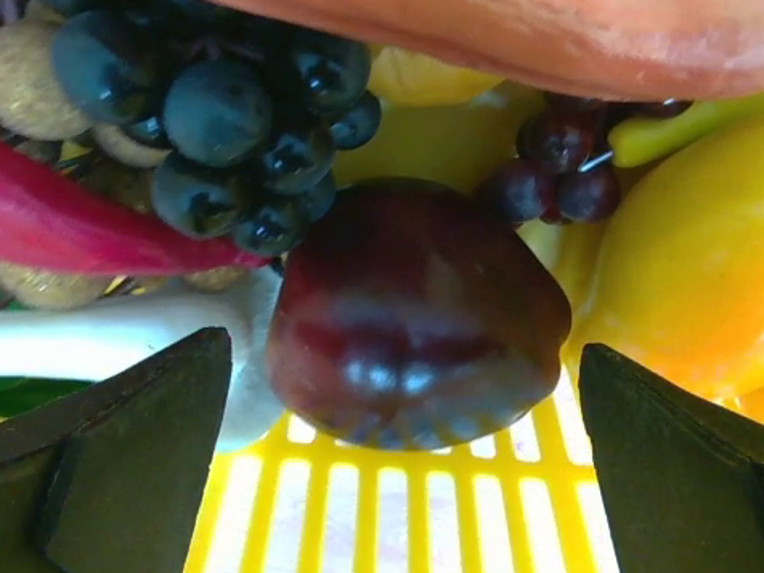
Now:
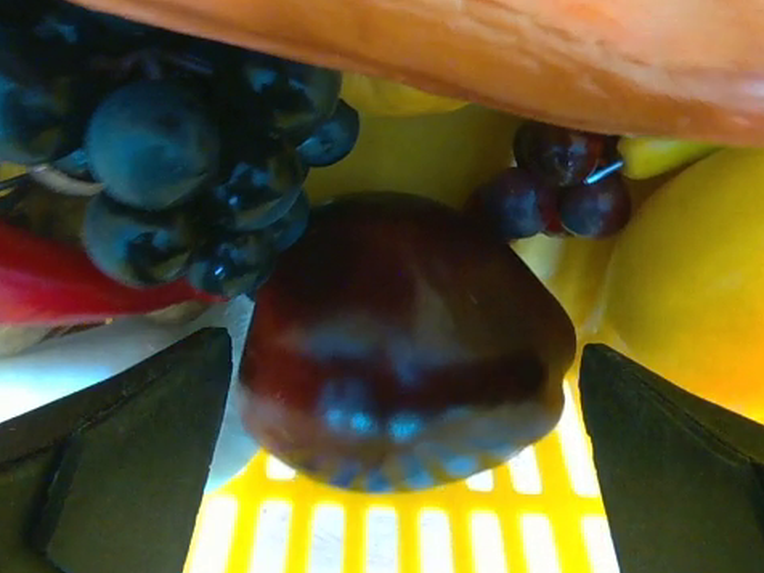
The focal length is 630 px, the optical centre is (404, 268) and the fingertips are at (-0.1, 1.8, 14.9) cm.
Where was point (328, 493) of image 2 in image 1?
[344, 452]
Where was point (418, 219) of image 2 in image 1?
[431, 197]
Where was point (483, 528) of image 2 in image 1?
[487, 495]
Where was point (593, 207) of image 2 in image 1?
[586, 193]
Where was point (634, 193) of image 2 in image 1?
[623, 181]
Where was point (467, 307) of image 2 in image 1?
[474, 276]
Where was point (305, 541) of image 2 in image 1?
[322, 504]
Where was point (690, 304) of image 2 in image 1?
[671, 277]
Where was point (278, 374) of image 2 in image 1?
[305, 334]
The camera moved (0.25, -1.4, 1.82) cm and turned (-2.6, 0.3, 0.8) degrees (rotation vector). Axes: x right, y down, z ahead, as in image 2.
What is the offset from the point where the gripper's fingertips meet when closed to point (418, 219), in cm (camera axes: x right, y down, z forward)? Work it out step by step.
Same point in image 1: (431, 197)
Lens distortion: small
Without the rotation = (431, 197) rotated by (2.6, -0.3, -0.8) degrees = (427, 168)
Disparity in y = 168 − 219 = -51 px
Pixels from centre = 168 − 268 = -100 px
Depth = (focal length × move down − pixels from centre × move ahead) / disparity = (630 × (-1.4) − (-100) × 1.82) / (-51) = (-882 − (-182)) / (-51) = -700 / (-51) = 13.7 cm
Right of the camera = (x − centre x) × depth / focal length = (418 − 404) × 13.7 / 630 = 0.3 cm
Down from the camera = (y − centre y) × depth / focal length = (219 − 268) × 13.7 / 630 = -1.1 cm
From the fingertips = (right, down, depth) − fingertips = (0.3, -1.1, 13.7) − (-0.1, 1.8, 14.9) = (0.4, -2.9, -1.2) cm
Between the fingers? no
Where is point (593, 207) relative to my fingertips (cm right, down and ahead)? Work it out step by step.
Same point in image 1: (586, 193)
Lens distortion: small
Without the rotation = (586, 193) rotated by (2.6, -0.3, -0.8) degrees = (582, 161)
Disparity in y = 161 − 207 = -46 px
Pixels from centre = 161 − 268 = -107 px
Depth = (focal length × move down − pixels from centre × move ahead) / disparity = (630 × (-1.4) − (-107) × 1.82) / (-46) = (-882 − (-194.74)) / (-46) = -687.26 / (-46) = 14.9 cm
Right of the camera = (x − centre x) × depth / focal length = (593 − 404) × 14.9 / 630 = 4.5 cm
Down from the camera = (y − centre y) × depth / focal length = (207 − 268) × 14.9 / 630 = -1.4 cm
From the fingertips = (right, down, depth) − fingertips = (4.5, -1.4, 14.9) − (-0.1, 1.8, 14.9) = (4.6, -3.2, 0.0) cm
Between the fingers? no
